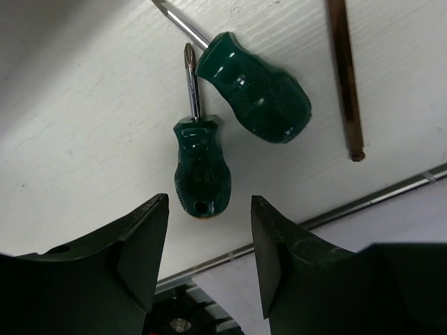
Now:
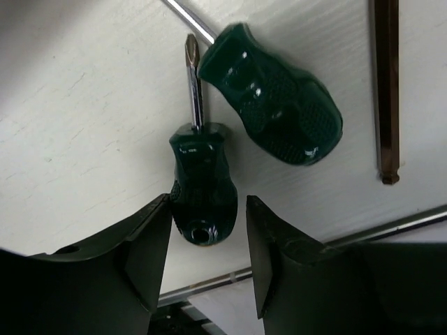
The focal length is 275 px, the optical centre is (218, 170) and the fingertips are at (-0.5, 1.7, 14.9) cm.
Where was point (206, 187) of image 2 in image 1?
[204, 165]
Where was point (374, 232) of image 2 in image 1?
[351, 206]
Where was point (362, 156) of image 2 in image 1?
[333, 138]
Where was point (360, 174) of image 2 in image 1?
[333, 154]
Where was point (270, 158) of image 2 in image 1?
[255, 139]
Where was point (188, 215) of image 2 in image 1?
[190, 189]
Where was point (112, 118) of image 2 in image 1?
[125, 114]
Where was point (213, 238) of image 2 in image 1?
[211, 212]
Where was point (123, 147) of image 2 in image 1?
[135, 138]
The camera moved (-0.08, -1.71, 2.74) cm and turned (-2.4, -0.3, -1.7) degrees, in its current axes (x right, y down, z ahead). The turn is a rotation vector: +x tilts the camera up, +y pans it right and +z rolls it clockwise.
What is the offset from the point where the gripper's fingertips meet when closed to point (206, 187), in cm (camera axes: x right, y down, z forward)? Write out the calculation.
Same point in image 1: (204, 165)
Lens distortion: small
Corrected for the turn = (204, 165) rotated by (2.4, 0.3, 1.7) degrees = (206, 153)
Disparity in y = 153 − 187 = -34 px
Pixels from centre = 153 − 170 = -17 px
Depth = (focal length × move down − pixels from centre × move ahead) / disparity = (275 × (-1.71) − (-17) × 2.74) / (-34) = (-470.25 − (-46.58)) / (-34) = -423.67 / (-34) = 12.5 cm
Right of the camera = (x − centre x) × depth / focal length = (206 − 218) × 12.5 / 275 = -0.5 cm
Down from the camera = (y − centre y) × depth / focal length = (187 − 170) × 12.5 / 275 = 0.8 cm
From the fingertips = (right, down, depth) − fingertips = (-0.5, 0.8, 12.5) − (-0.5, 1.7, 14.9) = (0.0, -0.9, -2.4) cm
Between the fingers? no
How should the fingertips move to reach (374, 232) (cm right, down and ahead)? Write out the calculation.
Same point in image 1: (351, 206)
Lens distortion: small
Corrected for the turn = (351, 206) rotated by (2.4, 0.3, 1.7) degrees = (351, 198)
Disparity in y = 198 − 232 = -34 px
Pixels from centre = 198 − 170 = 28 px
Depth = (focal length × move down − pixels from centre × move ahead) / disparity = (275 × (-1.71) − 28 × 2.74) / (-34) = (-470.25 − 76.72) / (-34) = -546.97 / (-34) = 16.1 cm
Right of the camera = (x − centre x) × depth / focal length = (374 − 218) × 16.1 / 275 = 9.1 cm
Down from the camera = (y − centre y) × depth / focal length = (232 − 170) × 16.1 / 275 = 3.6 cm
From the fingertips = (right, down, depth) − fingertips = (9.1, 3.6, 16.1) − (-0.5, 1.7, 14.9) = (9.6, 1.9, 1.2) cm
Between the fingers? no
